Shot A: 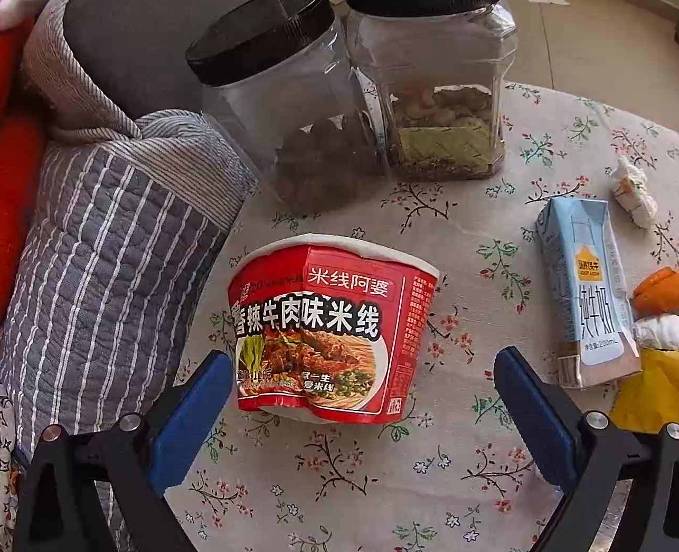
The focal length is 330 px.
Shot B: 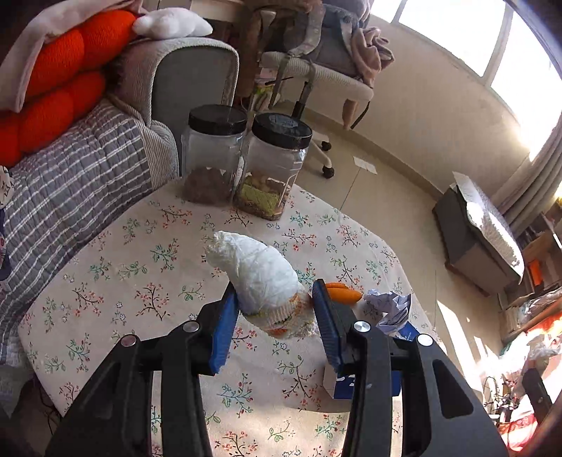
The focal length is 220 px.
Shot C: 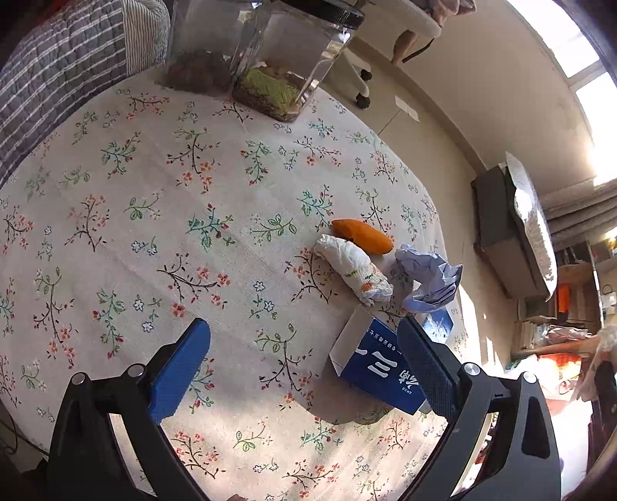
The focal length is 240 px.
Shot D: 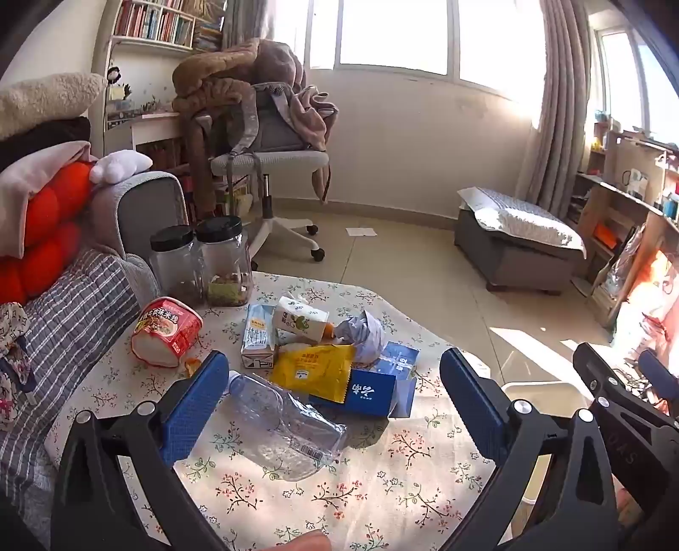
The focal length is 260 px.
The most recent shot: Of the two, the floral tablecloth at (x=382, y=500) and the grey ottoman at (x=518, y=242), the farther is the grey ottoman.
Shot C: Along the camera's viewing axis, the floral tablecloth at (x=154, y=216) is seventeen centimetres out.
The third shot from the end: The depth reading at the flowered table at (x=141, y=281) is twenty-five centimetres.
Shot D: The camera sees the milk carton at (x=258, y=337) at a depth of forty centimetres.
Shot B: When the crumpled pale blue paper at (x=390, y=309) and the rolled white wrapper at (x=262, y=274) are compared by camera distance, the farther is the crumpled pale blue paper.
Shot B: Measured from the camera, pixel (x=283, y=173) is thirty-three centimetres away.
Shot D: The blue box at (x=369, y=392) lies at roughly thirty centimetres from the camera.
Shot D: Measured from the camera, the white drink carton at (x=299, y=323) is thirty-eight centimetres away.
